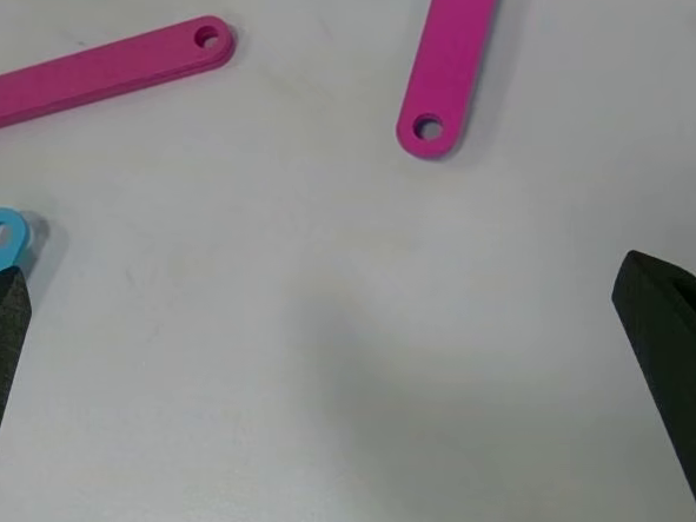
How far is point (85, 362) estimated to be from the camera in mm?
252

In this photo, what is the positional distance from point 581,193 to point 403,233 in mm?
56

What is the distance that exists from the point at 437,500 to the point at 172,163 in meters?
0.14

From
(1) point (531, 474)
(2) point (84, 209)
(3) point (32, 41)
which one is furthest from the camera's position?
(3) point (32, 41)

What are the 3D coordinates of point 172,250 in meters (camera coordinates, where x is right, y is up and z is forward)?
(-0.061, 0.004, 0.261)

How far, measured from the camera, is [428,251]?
25.1cm

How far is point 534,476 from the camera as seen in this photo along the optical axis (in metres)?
0.23

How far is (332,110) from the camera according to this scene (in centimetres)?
27.0

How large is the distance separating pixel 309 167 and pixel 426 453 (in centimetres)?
10.2

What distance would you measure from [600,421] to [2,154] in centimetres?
22.7

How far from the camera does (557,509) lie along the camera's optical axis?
0.731 ft

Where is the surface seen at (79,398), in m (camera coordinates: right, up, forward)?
(-0.091, -0.047, 0.249)

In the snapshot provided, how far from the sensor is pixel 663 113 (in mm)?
256

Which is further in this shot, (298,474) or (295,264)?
(295,264)

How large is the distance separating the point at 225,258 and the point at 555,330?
10.8cm

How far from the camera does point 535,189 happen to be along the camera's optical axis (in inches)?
9.96

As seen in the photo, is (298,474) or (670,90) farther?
(670,90)

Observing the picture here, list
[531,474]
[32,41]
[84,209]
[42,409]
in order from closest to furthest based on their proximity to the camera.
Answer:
[531,474], [42,409], [84,209], [32,41]

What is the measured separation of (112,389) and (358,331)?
0.277ft

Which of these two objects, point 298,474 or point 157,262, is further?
point 157,262

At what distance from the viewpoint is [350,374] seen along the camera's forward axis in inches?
9.50

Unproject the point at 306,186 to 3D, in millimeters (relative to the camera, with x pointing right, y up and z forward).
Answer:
(-15, 25, 262)

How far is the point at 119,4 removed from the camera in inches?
11.58
